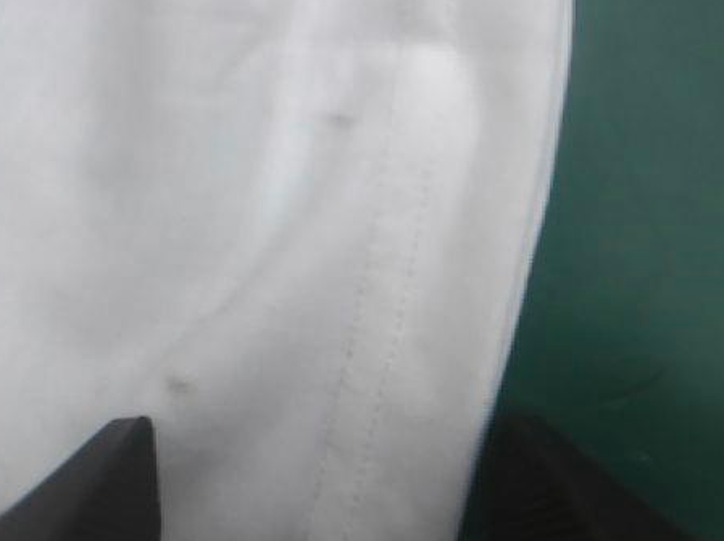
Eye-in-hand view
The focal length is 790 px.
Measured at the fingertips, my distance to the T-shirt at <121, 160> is 5.9 centimetres.
